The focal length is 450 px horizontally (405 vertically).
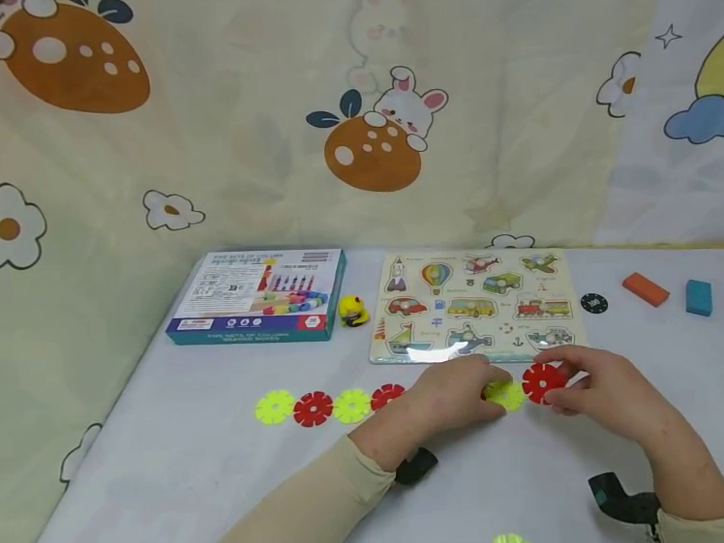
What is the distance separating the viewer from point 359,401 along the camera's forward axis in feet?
1.944

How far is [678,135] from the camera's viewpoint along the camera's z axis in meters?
0.520

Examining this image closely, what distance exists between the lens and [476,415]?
19.43 inches

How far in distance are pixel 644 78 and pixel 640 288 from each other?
0.326m

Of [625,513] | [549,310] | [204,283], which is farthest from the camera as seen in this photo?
[204,283]

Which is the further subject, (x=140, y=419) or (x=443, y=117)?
(x=140, y=419)

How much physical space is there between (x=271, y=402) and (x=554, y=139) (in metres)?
0.522

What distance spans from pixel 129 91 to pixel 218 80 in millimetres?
99

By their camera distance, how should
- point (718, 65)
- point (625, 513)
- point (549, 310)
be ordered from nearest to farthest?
1. point (625, 513)
2. point (718, 65)
3. point (549, 310)

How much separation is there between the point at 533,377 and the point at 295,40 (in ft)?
1.601

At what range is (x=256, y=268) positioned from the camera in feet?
2.436

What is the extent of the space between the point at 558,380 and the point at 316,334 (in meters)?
0.331

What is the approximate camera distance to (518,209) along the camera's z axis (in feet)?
2.128

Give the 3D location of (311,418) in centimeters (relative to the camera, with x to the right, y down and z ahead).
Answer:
(-5.8, 19.9, 59.0)

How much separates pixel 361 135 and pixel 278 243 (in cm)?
28.1

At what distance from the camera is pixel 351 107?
0.556 metres

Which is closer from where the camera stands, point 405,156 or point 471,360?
point 471,360

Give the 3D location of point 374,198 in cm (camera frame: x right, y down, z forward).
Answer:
(1.9, -12.0, 67.2)

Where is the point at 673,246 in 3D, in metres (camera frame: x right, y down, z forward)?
(0.518, -0.043, 0.679)

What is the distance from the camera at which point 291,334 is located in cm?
66.3

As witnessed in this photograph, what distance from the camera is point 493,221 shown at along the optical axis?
679 millimetres

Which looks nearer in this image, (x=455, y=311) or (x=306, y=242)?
(x=455, y=311)

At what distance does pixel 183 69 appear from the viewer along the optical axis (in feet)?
1.745
